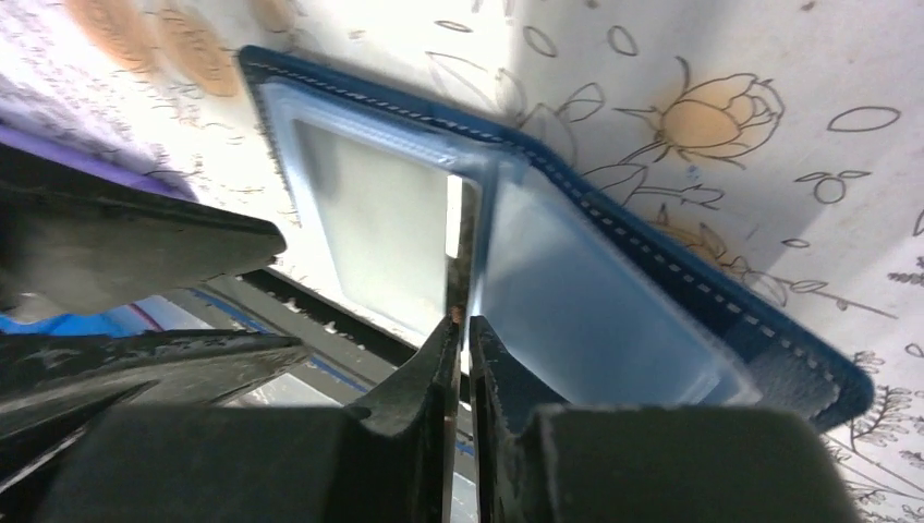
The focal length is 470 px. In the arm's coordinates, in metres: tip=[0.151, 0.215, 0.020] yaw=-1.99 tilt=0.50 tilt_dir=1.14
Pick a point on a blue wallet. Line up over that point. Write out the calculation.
Blue wallet: at (620, 318)
Spot straight below the gripper: (474, 309)
Gap right in the image ≈ 0.044 m
Gap up in the image ≈ 0.033 m
Image right, in the arm's axes = (cos(yaw), sin(yaw)) = (cos(-1.99), sin(-1.99)) = (-0.407, -0.913)
Image up, in the arm's axes = (-sin(yaw), cos(yaw)) = (0.913, -0.407)
Move = gap right × image right + gap up × image up = 0.044 × (-0.407, -0.913) + 0.033 × (0.913, -0.407) = (0.012, -0.054) m
New position = tip + move = (0.151, 0.215) + (0.012, -0.054) = (0.163, 0.161) m
Length of the move = √(0.012² + (-0.054)²) = 0.055 m
Already lined up (within 0.02 m)? 0.055 ≥ 0.02, so no
